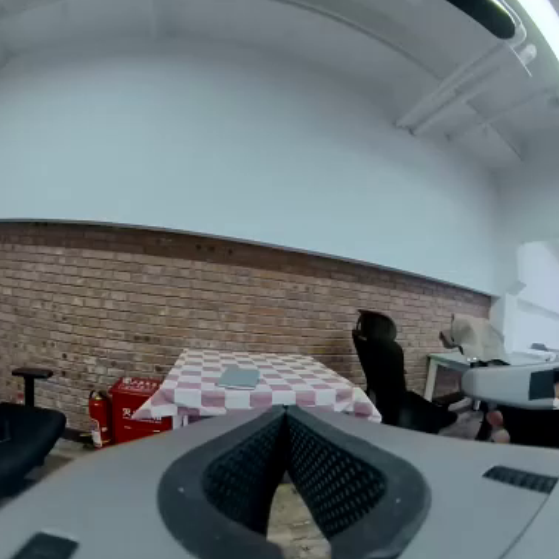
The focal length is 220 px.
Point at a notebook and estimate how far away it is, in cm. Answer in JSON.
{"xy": [235, 377], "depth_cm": 88.2}
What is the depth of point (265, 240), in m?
1.273
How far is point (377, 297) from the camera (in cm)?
166.2
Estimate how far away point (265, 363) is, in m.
1.173
